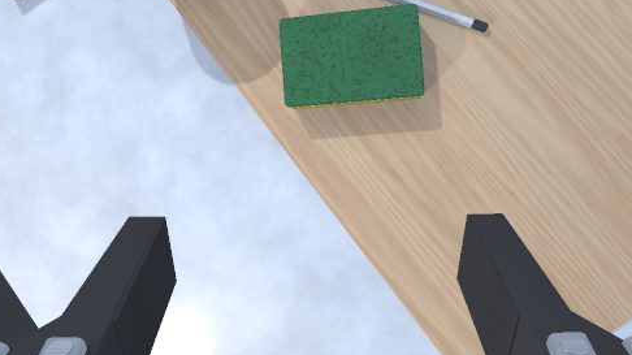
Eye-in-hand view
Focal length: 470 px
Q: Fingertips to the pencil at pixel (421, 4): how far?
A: ~30.8 centimetres
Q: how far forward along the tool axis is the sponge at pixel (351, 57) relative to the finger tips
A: ~25.7 centimetres
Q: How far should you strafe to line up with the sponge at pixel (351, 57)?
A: 2.8 centimetres right
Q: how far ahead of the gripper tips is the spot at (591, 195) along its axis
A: ~21.3 centimetres
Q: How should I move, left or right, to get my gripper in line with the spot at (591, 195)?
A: right
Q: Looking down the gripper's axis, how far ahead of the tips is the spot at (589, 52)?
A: ~26.4 centimetres
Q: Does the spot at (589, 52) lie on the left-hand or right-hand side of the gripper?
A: right
